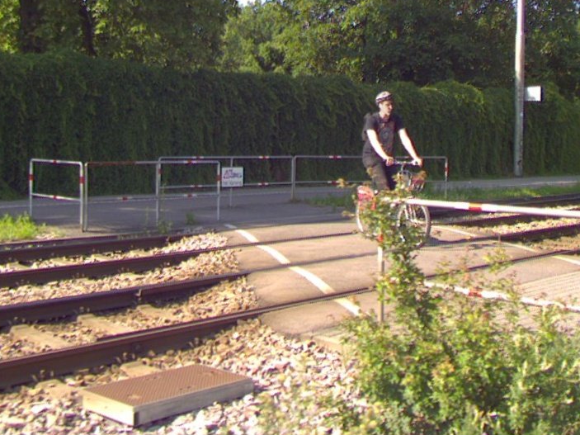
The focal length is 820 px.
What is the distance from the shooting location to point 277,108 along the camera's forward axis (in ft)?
72.4

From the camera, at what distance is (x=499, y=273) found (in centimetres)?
887

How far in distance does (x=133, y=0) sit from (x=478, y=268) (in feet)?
46.7

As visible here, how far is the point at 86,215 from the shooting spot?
1401 cm

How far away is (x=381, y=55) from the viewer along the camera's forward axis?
114 feet

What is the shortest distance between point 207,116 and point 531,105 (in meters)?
17.0

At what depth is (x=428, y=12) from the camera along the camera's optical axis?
3361cm

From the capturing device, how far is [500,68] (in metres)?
41.6

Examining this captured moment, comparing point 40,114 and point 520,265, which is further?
point 40,114

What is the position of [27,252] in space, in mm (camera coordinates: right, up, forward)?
(-3304, -429, 10125)

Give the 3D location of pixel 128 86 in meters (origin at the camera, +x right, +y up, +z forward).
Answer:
(-3.69, 2.87, 18.23)

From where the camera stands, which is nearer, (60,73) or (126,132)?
(60,73)

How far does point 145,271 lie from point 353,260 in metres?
2.39

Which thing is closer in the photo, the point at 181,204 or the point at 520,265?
the point at 520,265

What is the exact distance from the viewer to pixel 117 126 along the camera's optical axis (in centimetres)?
1822

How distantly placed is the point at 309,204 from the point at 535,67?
21.8m

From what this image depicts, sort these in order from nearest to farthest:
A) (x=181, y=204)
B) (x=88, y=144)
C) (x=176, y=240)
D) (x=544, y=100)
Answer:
1. (x=176, y=240)
2. (x=181, y=204)
3. (x=88, y=144)
4. (x=544, y=100)

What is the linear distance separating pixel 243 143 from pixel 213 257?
11.7 metres

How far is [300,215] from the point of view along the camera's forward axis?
15423mm

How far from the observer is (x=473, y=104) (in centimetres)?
2923

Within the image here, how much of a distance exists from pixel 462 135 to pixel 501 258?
19760 millimetres

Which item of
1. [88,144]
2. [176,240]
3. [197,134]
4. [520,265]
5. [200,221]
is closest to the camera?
[520,265]

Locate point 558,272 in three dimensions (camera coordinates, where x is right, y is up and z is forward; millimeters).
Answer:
(2855, -544, 9164)
